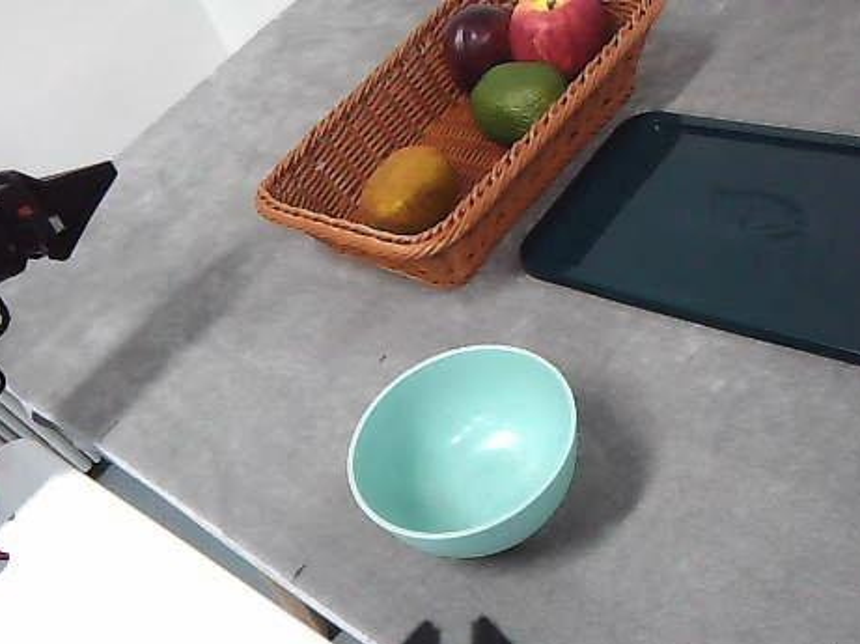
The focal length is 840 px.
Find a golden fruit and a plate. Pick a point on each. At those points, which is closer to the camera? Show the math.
Golden fruit: at (409, 187), depth: about 56.7 cm
Plate: at (773, 234), depth: about 49.6 cm
Depths: 49.6 < 56.7
Answer: plate
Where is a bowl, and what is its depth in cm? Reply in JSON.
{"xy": [465, 450], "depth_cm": 46.1}
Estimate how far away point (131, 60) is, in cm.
151.7
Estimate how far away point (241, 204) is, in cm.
72.5
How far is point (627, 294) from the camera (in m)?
0.504
